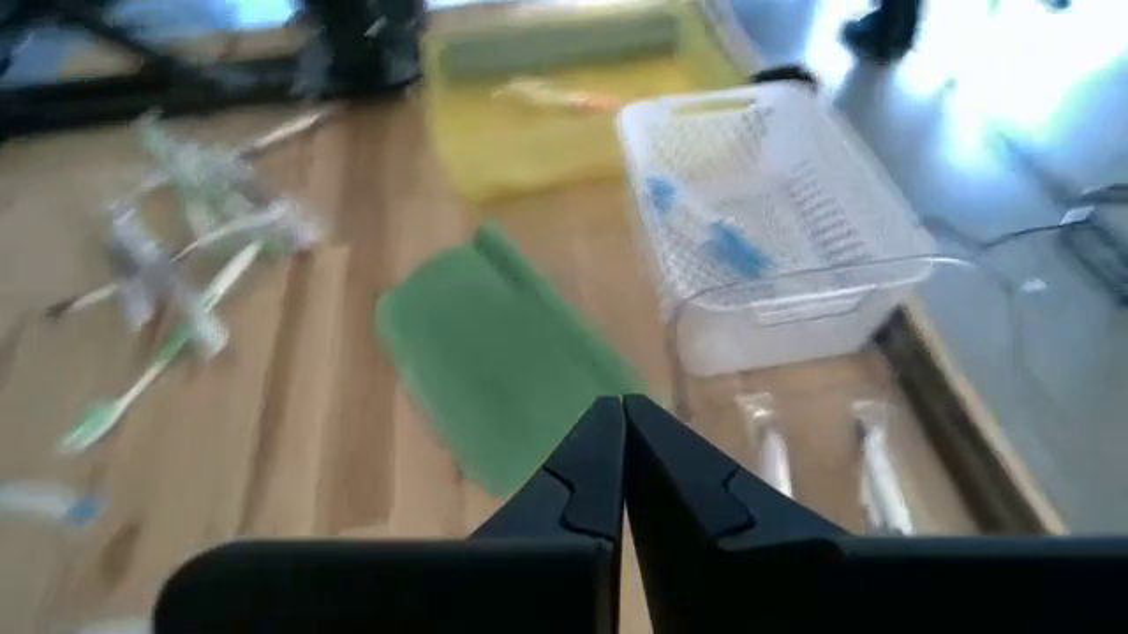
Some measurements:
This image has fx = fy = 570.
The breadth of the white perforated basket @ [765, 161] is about 152 millimetres.
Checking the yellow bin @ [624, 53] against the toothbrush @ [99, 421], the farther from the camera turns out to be the yellow bin.
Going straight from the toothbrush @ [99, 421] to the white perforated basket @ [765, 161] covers 502 millimetres.
